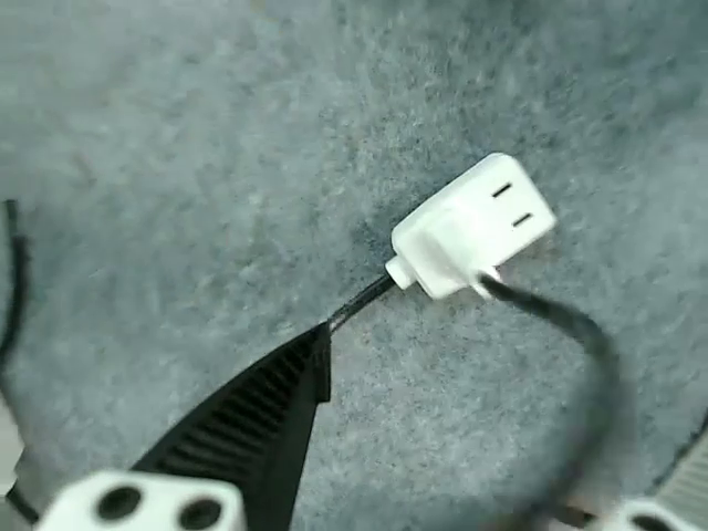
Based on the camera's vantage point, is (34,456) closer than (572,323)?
No

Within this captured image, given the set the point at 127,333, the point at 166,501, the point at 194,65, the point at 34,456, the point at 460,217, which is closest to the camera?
the point at 166,501

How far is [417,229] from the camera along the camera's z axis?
0.534ft

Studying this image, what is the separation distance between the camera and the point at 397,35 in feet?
0.555

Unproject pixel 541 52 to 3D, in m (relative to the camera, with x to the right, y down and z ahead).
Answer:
(0.062, -0.070, 0.165)

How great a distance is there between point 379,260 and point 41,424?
0.566 feet

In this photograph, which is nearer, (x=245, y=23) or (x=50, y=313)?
(x=245, y=23)

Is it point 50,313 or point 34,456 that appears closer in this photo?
point 50,313

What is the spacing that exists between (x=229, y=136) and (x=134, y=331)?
3.57 inches

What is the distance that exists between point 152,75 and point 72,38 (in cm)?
3.2

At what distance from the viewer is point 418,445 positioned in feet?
0.689

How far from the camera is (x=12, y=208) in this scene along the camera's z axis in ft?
0.654

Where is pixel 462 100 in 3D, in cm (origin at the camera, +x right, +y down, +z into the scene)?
(3.7, -5.7, 17.2)

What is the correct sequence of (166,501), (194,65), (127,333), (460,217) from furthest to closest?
(127,333) > (194,65) > (460,217) > (166,501)

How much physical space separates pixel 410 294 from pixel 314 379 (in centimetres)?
7.9

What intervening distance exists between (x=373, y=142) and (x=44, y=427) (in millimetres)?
194

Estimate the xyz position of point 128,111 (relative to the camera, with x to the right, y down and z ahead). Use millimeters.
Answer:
(-83, -57, 185)

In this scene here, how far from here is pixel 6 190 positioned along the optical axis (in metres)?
0.198

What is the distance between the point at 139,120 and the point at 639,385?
21.4cm

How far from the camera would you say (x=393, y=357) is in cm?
20.0

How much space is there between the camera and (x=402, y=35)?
6.65 inches

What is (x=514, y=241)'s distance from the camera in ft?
0.514

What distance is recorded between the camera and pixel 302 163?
183 millimetres
